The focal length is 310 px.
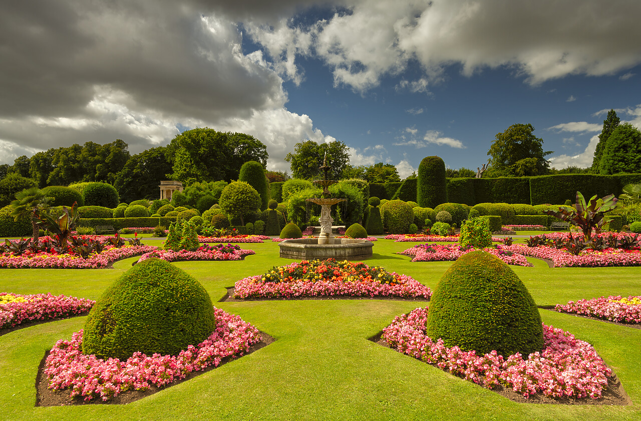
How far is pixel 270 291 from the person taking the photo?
660 centimetres

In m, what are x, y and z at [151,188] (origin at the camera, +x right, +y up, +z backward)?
(-29.89, 3.86, -54.72)

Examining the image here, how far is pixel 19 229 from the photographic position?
1942 centimetres

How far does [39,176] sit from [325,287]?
2941 inches

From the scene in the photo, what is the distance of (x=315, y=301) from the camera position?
6.18 meters

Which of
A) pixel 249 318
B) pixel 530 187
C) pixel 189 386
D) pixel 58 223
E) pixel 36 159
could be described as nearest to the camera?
pixel 189 386

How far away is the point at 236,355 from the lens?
3713 millimetres

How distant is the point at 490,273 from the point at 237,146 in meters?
49.6

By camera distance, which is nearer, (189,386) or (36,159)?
(189,386)

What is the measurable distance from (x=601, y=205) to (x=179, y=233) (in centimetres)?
1620

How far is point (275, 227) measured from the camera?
81.3ft

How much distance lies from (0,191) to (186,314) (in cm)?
4327

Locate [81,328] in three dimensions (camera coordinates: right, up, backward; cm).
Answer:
(-355, -176, -459)

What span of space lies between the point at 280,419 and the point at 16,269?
38.4 feet

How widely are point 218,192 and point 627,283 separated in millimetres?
33781

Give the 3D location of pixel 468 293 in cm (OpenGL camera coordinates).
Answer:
(161, -91, -335)

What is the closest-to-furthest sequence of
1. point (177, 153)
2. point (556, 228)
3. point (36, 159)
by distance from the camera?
point (556, 228), point (177, 153), point (36, 159)

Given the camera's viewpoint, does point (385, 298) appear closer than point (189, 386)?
No

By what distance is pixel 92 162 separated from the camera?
178ft

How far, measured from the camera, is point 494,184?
109 ft

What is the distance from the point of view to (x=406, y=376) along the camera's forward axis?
10.5 ft

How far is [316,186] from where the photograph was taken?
101 feet

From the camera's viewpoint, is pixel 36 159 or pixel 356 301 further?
pixel 36 159
